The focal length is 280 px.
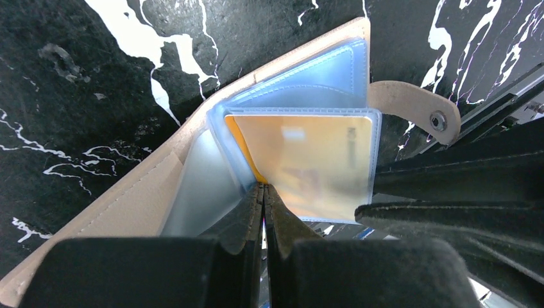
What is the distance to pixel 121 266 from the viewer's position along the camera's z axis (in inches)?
1.24

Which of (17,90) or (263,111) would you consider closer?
(17,90)

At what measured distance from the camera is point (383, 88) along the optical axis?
143mm

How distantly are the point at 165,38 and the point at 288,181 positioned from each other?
0.079 metres

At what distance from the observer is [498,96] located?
0.263 metres

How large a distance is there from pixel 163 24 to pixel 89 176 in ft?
0.194

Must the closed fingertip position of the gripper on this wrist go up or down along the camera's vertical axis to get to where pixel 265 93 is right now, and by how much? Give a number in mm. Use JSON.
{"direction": "up", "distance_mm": 43}

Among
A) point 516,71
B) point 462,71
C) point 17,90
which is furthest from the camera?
point 516,71

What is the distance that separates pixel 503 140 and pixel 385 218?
4.8 cm

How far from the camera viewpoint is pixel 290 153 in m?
0.117

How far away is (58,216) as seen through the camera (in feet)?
0.332

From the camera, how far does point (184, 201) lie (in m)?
0.112

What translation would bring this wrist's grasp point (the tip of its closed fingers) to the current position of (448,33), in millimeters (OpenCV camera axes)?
(109, -90, 11)

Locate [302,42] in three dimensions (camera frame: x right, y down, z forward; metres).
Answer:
(0.014, -0.046, 0.112)

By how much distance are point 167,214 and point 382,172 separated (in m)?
0.091

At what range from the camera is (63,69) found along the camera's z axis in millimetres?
76

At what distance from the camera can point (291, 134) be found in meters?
0.109

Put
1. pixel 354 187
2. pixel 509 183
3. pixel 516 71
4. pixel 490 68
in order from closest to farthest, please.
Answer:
pixel 509 183
pixel 354 187
pixel 490 68
pixel 516 71

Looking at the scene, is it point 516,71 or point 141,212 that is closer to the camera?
point 141,212

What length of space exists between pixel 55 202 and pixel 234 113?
0.072 meters

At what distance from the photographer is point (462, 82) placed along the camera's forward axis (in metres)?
0.207

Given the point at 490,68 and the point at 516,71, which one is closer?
the point at 490,68

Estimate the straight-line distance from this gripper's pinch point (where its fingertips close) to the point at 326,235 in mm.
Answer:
136

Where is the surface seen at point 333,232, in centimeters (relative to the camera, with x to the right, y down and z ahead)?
(6.3, 7.2, 26.2)

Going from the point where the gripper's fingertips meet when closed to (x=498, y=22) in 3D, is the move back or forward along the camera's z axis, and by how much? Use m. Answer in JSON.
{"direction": "forward", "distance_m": 0.033}

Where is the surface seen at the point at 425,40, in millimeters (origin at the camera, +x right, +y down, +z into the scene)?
(89, -65, 153)
